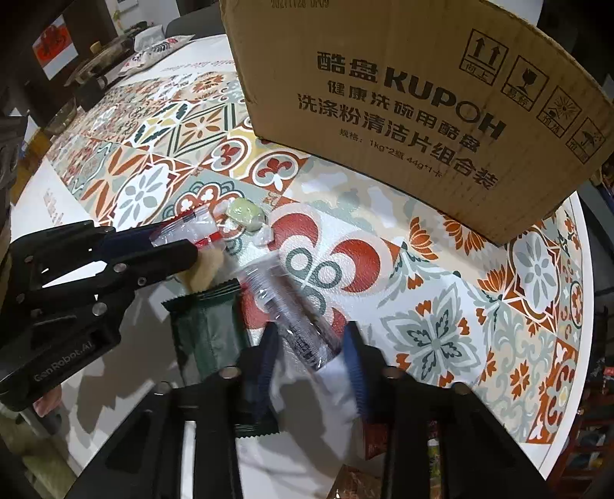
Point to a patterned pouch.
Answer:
[153,53]

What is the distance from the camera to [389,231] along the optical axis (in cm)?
15.4

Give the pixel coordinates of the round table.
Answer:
[571,384]

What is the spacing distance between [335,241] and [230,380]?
10.7 centimetres

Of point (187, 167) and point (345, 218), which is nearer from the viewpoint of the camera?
point (345, 218)

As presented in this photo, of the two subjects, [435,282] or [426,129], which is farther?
[435,282]

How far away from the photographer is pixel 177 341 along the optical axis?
0.398 feet

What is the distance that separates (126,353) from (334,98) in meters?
0.225

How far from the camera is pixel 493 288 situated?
13.5 cm

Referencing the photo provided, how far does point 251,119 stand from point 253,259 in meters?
0.119

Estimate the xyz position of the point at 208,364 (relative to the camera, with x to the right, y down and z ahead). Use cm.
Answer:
(-5.8, 5.6, 11.6)

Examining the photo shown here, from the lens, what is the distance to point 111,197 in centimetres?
18.2

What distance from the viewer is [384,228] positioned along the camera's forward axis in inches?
6.07

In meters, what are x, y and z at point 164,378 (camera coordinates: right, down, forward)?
(-0.098, 0.076, 0.123)

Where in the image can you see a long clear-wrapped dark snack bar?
(291, 314)

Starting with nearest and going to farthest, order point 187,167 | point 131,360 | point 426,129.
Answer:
point 426,129, point 131,360, point 187,167

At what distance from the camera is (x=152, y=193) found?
17.7 centimetres

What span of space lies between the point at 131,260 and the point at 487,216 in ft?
0.706

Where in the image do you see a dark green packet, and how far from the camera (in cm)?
(207,329), 12.3 cm

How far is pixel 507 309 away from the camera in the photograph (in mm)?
130

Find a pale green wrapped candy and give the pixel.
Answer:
(241, 213)

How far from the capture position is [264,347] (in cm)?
9.7
